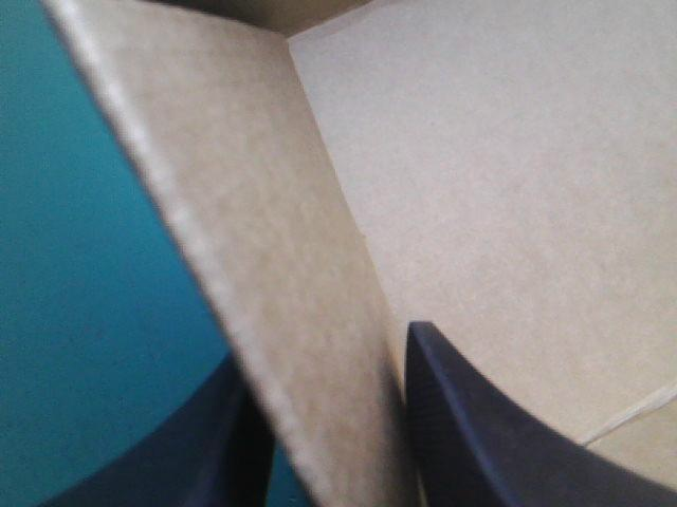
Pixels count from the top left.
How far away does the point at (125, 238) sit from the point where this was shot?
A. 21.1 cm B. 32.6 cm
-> B. 32.6 cm
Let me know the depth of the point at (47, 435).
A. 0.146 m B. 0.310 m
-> B. 0.310 m
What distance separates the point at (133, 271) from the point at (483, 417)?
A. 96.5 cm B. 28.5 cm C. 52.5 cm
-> B. 28.5 cm
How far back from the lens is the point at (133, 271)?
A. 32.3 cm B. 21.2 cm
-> A. 32.3 cm
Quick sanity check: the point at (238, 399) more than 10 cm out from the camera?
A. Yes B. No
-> B. No
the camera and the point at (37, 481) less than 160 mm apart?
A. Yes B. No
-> B. No
